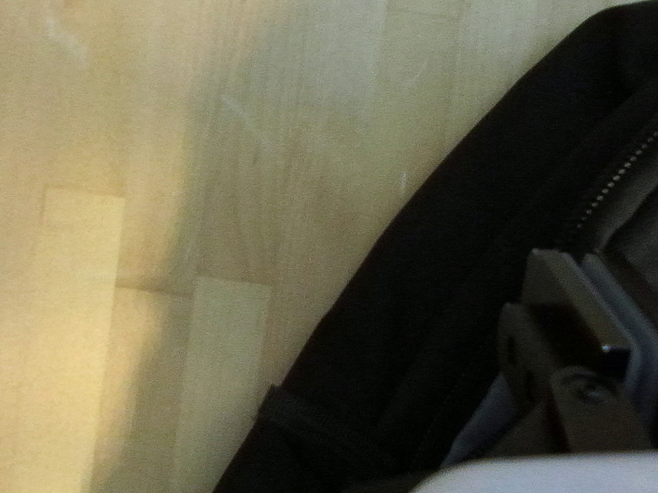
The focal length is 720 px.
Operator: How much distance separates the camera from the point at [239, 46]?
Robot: 0.266 m
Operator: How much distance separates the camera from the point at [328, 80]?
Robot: 0.272 m
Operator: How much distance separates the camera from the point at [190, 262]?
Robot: 0.265 m
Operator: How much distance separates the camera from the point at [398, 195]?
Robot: 0.278 m
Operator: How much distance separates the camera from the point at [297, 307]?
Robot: 0.273 m
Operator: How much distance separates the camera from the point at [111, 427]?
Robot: 0.262 m
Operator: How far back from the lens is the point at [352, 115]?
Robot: 0.274 m
